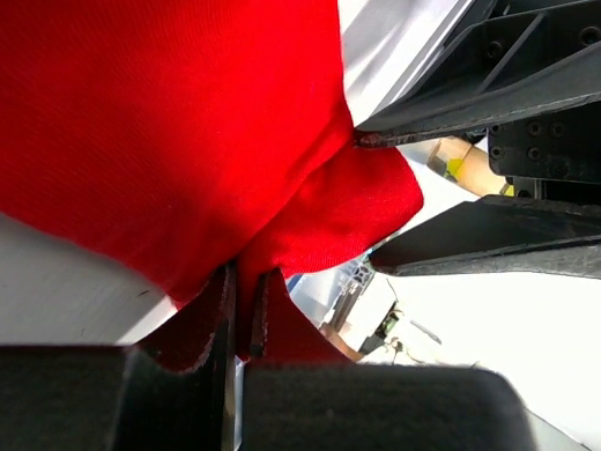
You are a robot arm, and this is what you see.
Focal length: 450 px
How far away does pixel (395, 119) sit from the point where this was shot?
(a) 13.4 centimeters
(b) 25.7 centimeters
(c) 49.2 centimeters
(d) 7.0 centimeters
a
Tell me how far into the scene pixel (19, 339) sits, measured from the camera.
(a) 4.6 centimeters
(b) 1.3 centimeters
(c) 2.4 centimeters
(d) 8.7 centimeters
d
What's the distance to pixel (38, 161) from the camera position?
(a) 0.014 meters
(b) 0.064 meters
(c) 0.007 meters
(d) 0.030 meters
b
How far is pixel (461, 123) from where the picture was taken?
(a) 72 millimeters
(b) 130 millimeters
b
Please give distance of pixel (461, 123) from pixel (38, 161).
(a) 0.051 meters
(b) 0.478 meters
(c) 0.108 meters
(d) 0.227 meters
c
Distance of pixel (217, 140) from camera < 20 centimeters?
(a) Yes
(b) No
a
